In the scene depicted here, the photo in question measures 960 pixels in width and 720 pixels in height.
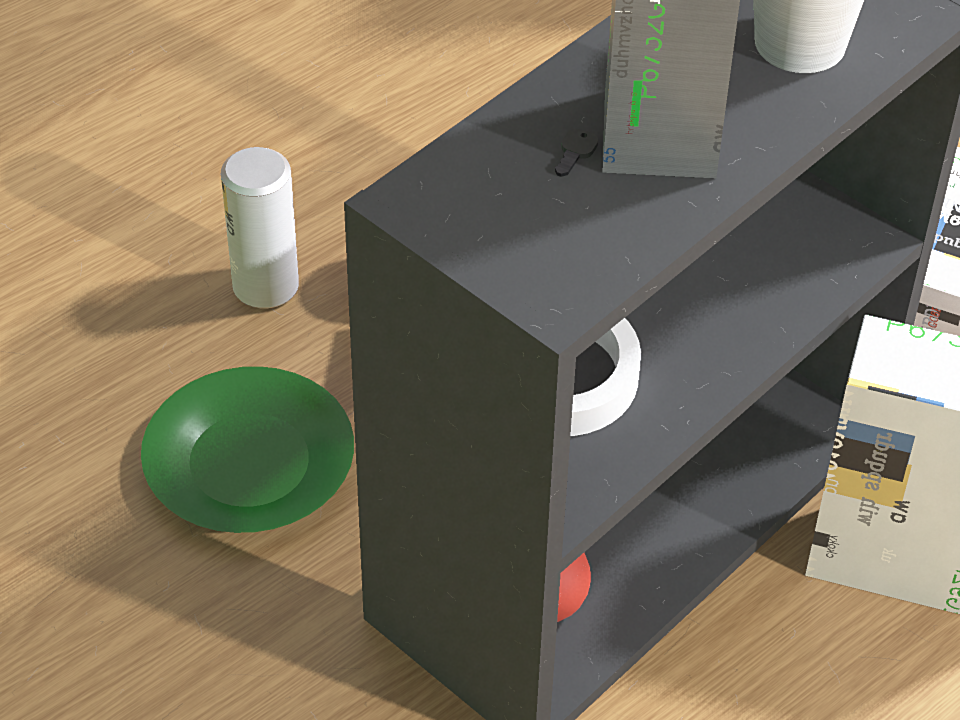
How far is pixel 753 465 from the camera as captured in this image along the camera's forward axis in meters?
1.630

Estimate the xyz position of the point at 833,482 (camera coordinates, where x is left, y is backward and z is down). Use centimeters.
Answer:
(-24.2, -149.7, 8.4)

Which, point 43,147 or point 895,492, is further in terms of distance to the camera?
point 43,147

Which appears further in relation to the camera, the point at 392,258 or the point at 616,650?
the point at 616,650

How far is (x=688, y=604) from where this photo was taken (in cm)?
154.8

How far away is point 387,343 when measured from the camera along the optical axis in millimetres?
1295

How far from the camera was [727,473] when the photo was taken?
5.331ft

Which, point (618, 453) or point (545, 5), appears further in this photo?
point (545, 5)

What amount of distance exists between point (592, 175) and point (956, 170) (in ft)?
1.888

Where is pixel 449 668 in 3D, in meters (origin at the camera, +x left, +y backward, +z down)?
(0.021, -1.495, 0.211)

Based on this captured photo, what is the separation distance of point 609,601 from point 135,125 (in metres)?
0.635

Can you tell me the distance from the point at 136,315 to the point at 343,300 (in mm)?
165

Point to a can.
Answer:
(260,227)

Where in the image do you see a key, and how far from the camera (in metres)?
(575, 149), 1.264 metres

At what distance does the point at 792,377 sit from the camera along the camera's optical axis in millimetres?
1687

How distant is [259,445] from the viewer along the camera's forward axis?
1.650 meters

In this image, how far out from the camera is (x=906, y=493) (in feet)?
4.863

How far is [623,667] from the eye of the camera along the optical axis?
59.75 inches

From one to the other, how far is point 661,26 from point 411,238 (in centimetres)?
18.2
